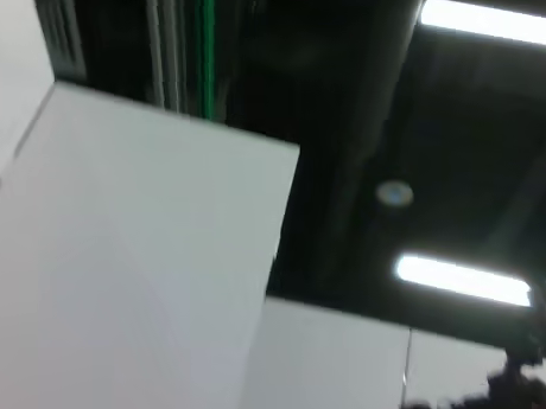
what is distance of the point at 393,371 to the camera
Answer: Approximately 156.1 centimetres.
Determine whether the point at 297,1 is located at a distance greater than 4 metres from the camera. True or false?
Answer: false
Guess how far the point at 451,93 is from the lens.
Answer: The depth is 327.6 centimetres.
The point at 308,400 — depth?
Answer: Approximately 146.8 centimetres.
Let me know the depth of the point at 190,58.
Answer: Estimated at 284.5 centimetres.
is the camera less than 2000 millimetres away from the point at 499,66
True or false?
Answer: false
